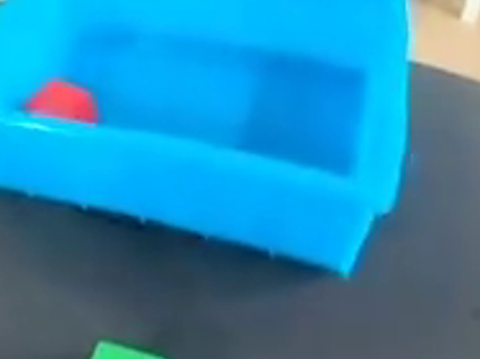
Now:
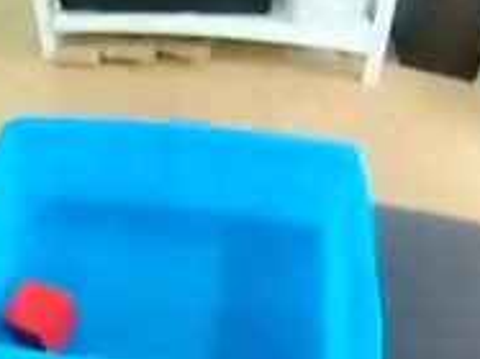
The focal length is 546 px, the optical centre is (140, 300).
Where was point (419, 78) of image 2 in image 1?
out of view
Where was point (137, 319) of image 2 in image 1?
[162, 131]
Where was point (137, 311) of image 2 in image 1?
[163, 124]
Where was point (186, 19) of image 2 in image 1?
out of view
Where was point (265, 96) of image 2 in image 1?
hidden
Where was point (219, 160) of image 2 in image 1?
out of view
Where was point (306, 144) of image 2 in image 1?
out of view
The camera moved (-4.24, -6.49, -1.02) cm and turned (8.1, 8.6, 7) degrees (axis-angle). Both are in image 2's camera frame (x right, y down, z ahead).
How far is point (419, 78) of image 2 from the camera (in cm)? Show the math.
In image 1: out of view, so can't triangulate
Depth ≈ 162.0 cm
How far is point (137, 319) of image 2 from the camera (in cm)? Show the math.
In image 1: (162, 131)
Lens distortion: too large to triangulate
Depth ≈ 33.1 cm
